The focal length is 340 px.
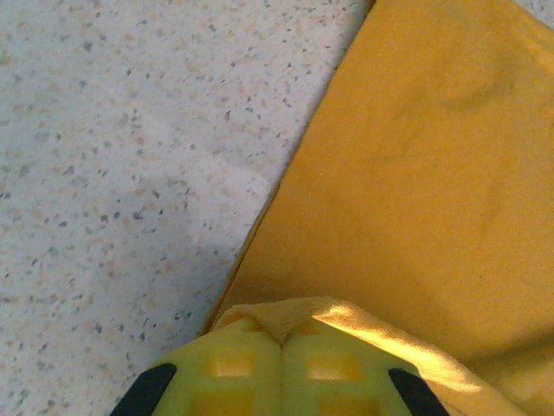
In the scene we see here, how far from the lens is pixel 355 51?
170 millimetres

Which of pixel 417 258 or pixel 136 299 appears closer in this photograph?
pixel 136 299

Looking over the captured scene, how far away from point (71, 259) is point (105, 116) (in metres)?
0.06

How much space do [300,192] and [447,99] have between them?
10.3 centimetres

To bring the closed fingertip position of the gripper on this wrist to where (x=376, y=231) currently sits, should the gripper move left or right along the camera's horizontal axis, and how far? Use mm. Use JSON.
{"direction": "right", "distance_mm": 49}

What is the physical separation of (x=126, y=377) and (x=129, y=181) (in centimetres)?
8.0

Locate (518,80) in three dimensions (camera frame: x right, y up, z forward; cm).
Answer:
(14.8, 7.8, 20.3)

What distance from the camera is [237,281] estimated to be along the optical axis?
0.15 m

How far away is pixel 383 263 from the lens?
0.567 ft

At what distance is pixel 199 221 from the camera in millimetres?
145

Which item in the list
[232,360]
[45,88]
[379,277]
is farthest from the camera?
[379,277]

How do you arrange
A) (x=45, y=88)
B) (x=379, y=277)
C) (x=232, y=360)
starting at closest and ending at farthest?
1. (x=232, y=360)
2. (x=45, y=88)
3. (x=379, y=277)

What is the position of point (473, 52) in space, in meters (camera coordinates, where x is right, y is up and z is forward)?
(0.114, 0.090, 0.194)

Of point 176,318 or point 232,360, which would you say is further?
point 176,318

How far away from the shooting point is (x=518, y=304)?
196 mm

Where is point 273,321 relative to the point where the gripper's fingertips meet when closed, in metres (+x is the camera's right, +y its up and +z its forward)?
(-0.002, 0.006, -0.010)

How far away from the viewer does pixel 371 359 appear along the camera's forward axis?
0.215 feet

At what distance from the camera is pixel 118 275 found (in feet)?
0.44

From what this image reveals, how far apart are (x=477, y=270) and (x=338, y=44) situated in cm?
14.5

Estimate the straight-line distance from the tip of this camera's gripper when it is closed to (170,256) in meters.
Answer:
0.07

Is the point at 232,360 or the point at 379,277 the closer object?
the point at 232,360

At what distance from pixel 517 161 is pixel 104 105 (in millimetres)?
224

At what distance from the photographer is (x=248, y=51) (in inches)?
6.00

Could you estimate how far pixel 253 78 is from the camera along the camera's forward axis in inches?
6.03

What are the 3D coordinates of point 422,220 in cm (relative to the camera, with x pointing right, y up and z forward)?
(7.8, -0.7, 18.1)

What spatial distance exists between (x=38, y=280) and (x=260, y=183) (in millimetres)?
96

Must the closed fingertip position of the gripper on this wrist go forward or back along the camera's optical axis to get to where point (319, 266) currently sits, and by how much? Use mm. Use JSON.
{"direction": "forward", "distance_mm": 70}
